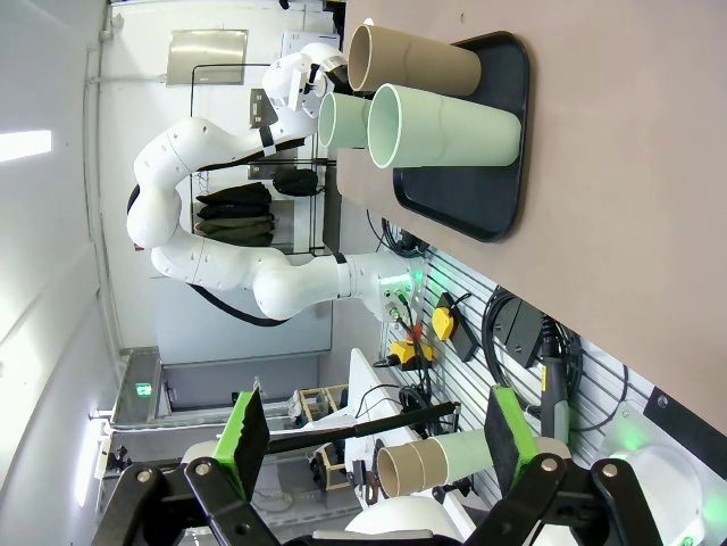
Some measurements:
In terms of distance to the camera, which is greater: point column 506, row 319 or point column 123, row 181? point column 123, row 181
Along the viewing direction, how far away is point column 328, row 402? 11.4ft
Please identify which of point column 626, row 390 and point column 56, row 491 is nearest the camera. point column 626, row 390
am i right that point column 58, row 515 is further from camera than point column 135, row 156 nope
